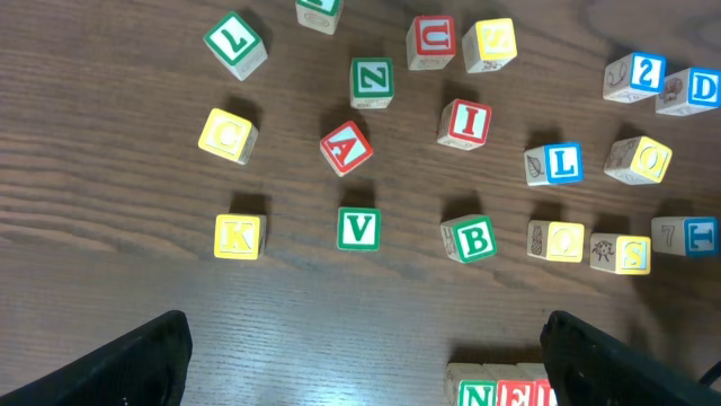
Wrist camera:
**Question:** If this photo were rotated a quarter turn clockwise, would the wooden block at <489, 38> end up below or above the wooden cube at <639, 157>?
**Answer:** above

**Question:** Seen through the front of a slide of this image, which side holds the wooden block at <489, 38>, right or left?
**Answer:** right

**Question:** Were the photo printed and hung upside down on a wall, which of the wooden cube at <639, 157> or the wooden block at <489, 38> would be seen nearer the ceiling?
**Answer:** the wooden cube

